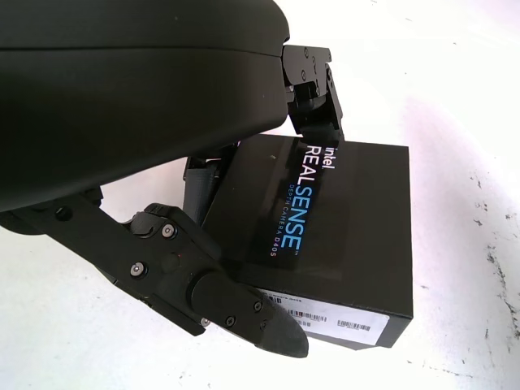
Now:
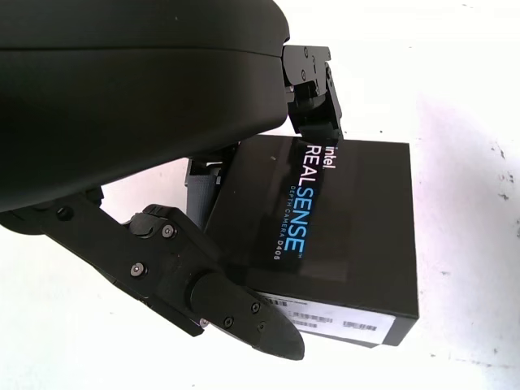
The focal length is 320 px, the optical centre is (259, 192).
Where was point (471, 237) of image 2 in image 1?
[449, 256]
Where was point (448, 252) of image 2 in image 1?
[429, 268]
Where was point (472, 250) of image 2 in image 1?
[449, 268]
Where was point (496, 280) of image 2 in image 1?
[468, 298]
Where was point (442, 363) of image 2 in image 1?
[417, 370]
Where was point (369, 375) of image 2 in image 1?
[351, 377]
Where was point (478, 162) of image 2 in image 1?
[459, 189]
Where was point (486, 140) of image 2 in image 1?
[467, 170]
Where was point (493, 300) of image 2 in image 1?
[464, 315]
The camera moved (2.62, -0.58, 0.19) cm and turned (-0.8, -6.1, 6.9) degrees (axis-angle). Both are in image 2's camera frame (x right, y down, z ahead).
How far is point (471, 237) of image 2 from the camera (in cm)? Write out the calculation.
Same point in image 1: (449, 256)
Lens distortion: small
Corrected for the turn = (449, 256) rotated by (0.8, 6.1, -6.9) degrees = (505, 229)
Shift in x = 505 - 471 = 34 px
Pixels from centre = 505 - 259 = 246 px
Depth = (focal length × move right - pixels from centre × move ahead) / shift = (320 × 2.62 - 246 × 0.19) / 34 = (838.4 - 46.74) / 34 = 791.66 / 34 = 23.3 cm
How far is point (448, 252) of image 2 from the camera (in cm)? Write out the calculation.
Same point in image 1: (429, 268)
Lens distortion: small
Corrected for the turn = (429, 268) rotated by (0.8, 6.1, -6.9) degrees = (483, 244)
Shift in x = 483 - 448 = 35 px
Pixels from centre = 483 - 259 = 224 px
Depth = (focal length × move right - pixels from centre × move ahead) / shift = (320 × 2.62 - 224 × 0.19) / 35 = (838.4 - 42.56) / 35 = 795.84 / 35 = 22.7 cm
